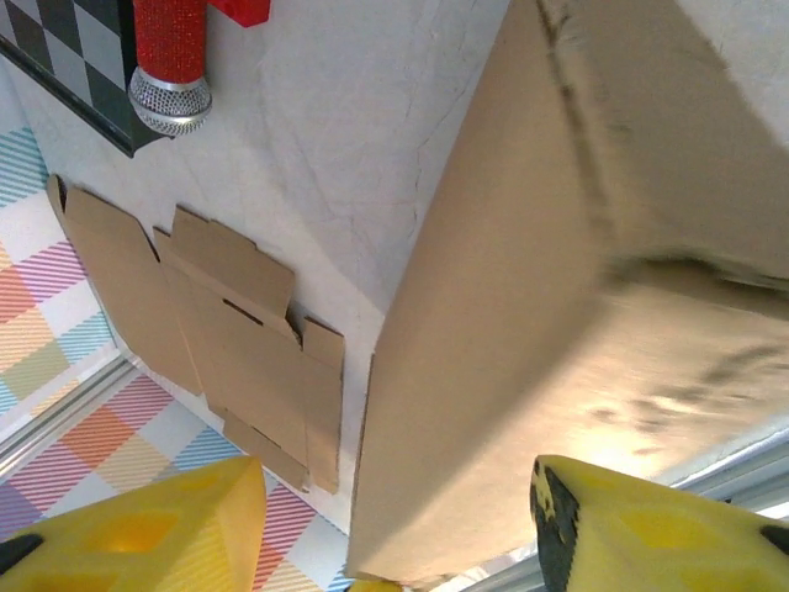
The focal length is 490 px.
<question>In the frame, is the chessboard at <69, 43> left or right of the gripper jaws?
Options: left | right</question>
<answer>left</answer>
<question>As seen in the frame, on which horizontal side of the red microphone are the fingertips?
Options: left | right</question>
<answer>right</answer>
<question>If the gripper has to get away from the red microphone, which way should it move vertically in the image, down or up?
Options: down | up</question>
<answer>down</answer>
<question>Would the gripper fingertips overshoot the red microphone given a forward move of 200 millimeters?
Options: No | Yes</question>
<answer>No</answer>
